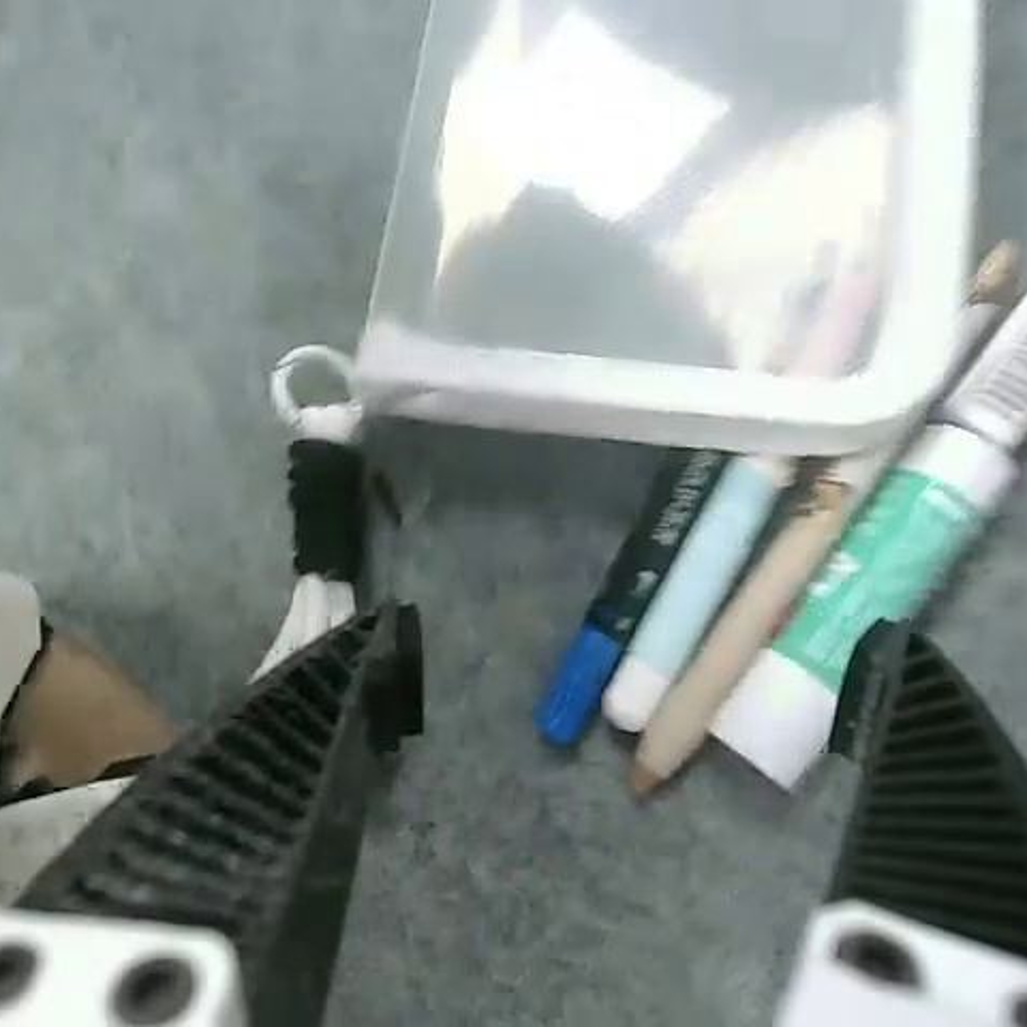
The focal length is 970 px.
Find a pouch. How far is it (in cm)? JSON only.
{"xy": [670, 215], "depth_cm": 22.5}
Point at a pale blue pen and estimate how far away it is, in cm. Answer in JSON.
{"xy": [702, 589], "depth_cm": 20.4}
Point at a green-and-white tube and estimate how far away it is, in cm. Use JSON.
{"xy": [927, 493], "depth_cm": 19.4}
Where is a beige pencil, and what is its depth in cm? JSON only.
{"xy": [732, 653], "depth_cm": 20.0}
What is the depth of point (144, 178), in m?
0.258
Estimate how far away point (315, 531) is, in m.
0.220
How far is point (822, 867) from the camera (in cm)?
19.5
